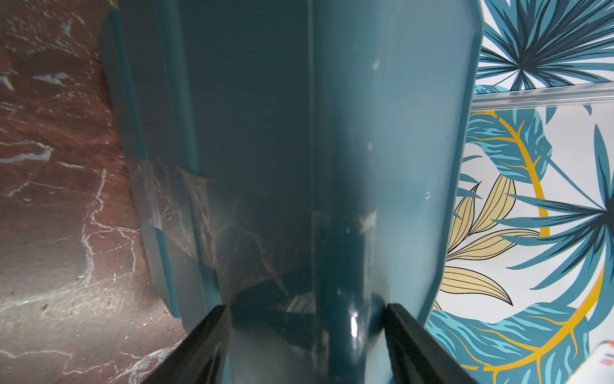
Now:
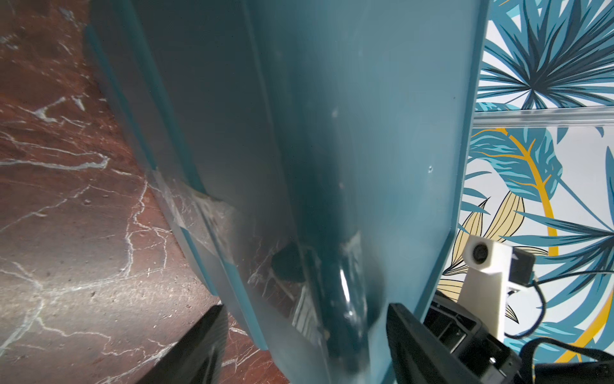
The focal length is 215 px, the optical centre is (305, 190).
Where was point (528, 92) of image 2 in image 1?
[516, 72]
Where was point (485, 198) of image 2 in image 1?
[477, 182]
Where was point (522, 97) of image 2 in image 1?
[511, 77]
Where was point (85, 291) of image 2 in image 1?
[34, 304]
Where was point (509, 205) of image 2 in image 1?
[501, 188]
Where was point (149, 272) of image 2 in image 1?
[116, 278]
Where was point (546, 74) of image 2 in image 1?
[534, 52]
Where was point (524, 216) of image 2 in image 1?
[515, 198]
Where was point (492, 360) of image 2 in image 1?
moved
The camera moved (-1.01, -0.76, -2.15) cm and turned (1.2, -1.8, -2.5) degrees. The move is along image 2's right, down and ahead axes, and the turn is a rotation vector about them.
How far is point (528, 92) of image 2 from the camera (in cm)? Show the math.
Same point in image 1: (516, 72)
Lens distortion: small, but non-square pixels can throw off triangulation
Estimated depth ≈ 53.7 cm
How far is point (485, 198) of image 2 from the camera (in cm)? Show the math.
Same point in image 1: (477, 182)
Lens distortion: small
Without the rotation = (477, 182) rotated by (-1.2, 1.8, 2.5) degrees = (488, 194)
Parallax in y = 194 - 198 = -4 px, too small to triangulate
Estimated depth ≈ 62.0 cm
